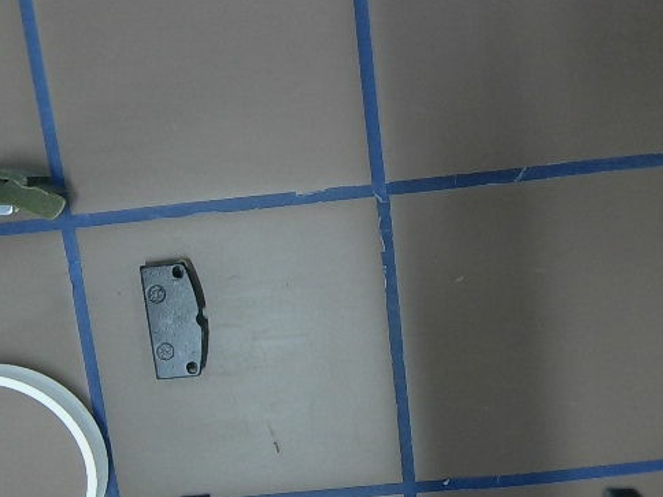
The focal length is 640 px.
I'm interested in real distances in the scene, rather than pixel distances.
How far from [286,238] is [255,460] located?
0.180 metres

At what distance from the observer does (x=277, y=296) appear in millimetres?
486

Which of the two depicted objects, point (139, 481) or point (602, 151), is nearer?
point (602, 151)

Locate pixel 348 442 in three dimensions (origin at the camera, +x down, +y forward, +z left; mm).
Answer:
(154, 496, -14)

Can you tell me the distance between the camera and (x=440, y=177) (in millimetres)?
468

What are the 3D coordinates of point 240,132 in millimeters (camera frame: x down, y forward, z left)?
(-85, 473, 67)

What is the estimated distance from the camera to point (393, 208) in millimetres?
473

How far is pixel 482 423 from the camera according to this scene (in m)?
0.488

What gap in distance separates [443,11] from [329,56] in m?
0.086

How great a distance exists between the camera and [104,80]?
474 millimetres

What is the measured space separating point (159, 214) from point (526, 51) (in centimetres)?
29.3

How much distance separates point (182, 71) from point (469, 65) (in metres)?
0.206

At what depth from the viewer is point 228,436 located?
0.502m

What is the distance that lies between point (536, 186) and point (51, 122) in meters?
0.360

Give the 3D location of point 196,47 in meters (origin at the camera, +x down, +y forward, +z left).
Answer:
(-0.144, 0.467, 0.097)

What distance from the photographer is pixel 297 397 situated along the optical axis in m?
0.494

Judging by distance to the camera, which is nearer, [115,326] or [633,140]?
[633,140]

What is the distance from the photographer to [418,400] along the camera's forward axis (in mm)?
489

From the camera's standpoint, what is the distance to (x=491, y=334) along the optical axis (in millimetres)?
479

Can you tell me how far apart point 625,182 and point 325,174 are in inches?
8.65

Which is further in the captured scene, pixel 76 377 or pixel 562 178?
pixel 76 377
